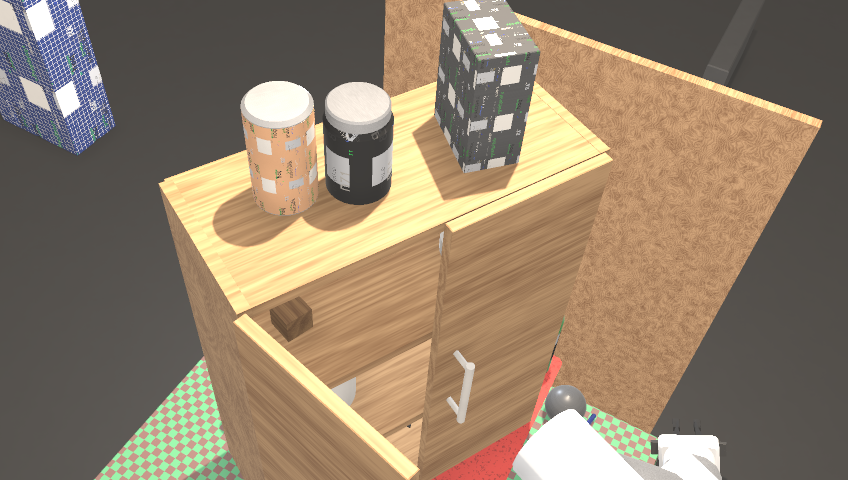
depth at the box at pixel 484,82 = 78 cm.
viewer distance to the can at pixel 281,147 = 74 cm.
the spot at pixel 68,129 distance to camera = 260 cm.
distance between the cube at pixel 292,318 and the box at pixel 484,82 = 35 cm.
the jar at pixel 358,143 depth (from camera) = 76 cm.
